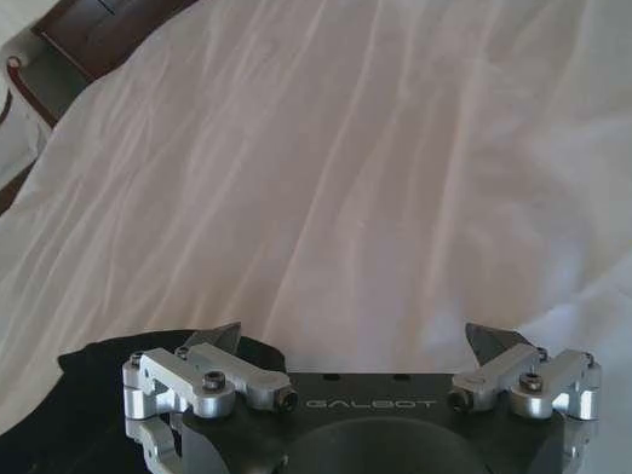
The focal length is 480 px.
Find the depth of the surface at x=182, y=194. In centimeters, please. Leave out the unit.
50.5
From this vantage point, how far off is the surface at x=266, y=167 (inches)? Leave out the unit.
17.0
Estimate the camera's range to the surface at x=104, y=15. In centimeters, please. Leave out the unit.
259.0
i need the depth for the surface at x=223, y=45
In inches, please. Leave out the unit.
31.0
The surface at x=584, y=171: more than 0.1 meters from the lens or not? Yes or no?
yes
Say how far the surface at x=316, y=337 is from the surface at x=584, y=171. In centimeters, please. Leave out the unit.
16.9
